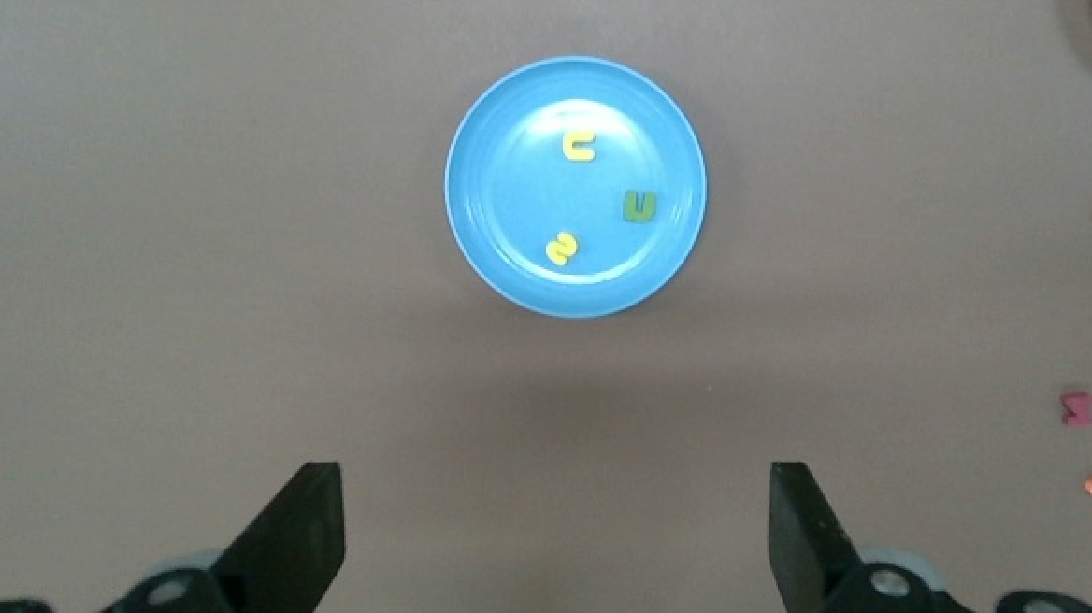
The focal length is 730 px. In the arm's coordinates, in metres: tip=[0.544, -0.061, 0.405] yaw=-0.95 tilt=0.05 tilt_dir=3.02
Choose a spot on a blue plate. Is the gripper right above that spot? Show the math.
Blue plate: pixel (496, 152)
Where the gripper would land: (609, 219)
Gap right in the picture: about -0.087 m
Gap up in the picture: about 0.054 m
Picture right, in the arm's axes = (cos(yaw), sin(yaw)) = (cos(-0.95), sin(-0.95)) = (0.582, -0.813)
Picture up, in the arm's axes = (-sin(yaw), cos(yaw)) = (0.813, 0.582)
Move = gap right * picture right + gap up * picture up = -0.087 * (0.582, -0.813) + 0.054 * (0.813, 0.582) = (-0.007, 0.102) m
Target = tip + move = (0.544, -0.061) + (-0.007, 0.102) = (0.537, 0.041) m
Length of the move = sqrt((-0.007)^2 + 0.102^2) = 0.102 m
Lined up (within 0.02 m)? 0.102 >= 0.02, so no
